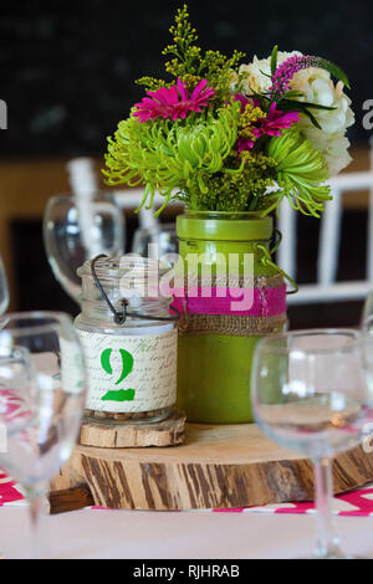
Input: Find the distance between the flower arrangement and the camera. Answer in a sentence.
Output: It's about 1.042 m away.
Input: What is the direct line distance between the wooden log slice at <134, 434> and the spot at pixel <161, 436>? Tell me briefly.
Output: Somewhere around 0.020 m.
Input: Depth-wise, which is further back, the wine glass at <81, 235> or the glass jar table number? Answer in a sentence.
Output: It would be the wine glass.
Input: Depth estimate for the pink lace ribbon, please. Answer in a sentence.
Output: I'd say 1.102 m.
